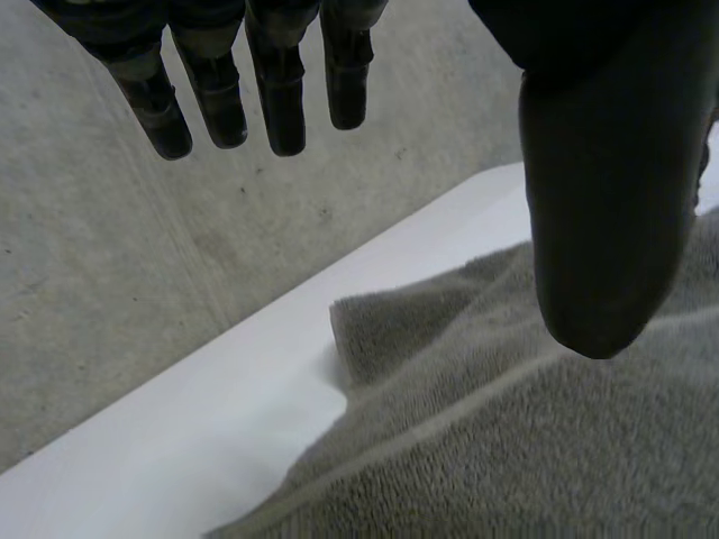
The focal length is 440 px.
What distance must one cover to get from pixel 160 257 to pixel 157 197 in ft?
0.229

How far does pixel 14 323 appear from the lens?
0.415 metres

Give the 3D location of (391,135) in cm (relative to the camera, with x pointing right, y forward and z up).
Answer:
(5.4, 76.6, 24.0)

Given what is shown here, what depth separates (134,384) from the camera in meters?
0.484

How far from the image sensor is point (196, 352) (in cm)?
53.0

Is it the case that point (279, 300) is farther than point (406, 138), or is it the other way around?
point (406, 138)

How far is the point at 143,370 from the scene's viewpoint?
1.609ft

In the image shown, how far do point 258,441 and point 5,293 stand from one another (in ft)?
0.951

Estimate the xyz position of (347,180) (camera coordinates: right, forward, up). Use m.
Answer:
(-0.020, 0.699, 0.148)

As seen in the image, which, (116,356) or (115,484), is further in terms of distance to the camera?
(116,356)

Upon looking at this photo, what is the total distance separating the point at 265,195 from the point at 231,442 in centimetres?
35.1

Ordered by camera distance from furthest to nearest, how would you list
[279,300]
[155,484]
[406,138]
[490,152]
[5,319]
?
1. [490,152]
2. [406,138]
3. [279,300]
4. [5,319]
5. [155,484]

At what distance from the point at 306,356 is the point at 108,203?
0.271 m

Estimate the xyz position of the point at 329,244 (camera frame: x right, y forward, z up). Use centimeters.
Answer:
(-4.7, 67.3, 4.4)

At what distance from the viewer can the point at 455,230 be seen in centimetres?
61.9

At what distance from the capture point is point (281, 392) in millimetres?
384

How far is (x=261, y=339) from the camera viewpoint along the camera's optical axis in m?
0.497

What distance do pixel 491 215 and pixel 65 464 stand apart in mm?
569

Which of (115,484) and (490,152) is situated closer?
(115,484)

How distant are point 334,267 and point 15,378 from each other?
39.0 cm

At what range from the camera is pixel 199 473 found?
0.320 m

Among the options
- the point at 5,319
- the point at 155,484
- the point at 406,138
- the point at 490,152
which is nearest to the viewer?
the point at 155,484

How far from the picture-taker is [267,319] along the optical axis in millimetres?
547
